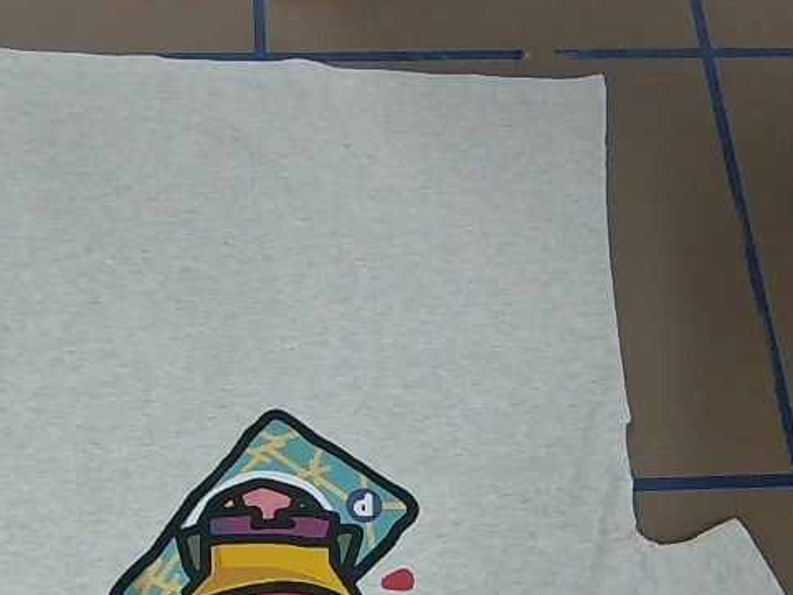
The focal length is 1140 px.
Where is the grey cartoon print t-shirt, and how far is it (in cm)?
(266, 547), 81.5 cm
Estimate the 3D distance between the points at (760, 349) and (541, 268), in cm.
18.4
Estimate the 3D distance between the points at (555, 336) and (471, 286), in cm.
7.8
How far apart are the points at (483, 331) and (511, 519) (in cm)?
15.2
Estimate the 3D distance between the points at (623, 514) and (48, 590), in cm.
41.6
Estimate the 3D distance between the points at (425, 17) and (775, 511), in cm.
51.8
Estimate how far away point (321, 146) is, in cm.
96.3
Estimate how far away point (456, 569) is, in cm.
81.3
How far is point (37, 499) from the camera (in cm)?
82.0
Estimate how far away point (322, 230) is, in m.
0.925
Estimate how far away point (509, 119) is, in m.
0.982
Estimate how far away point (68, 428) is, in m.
0.844
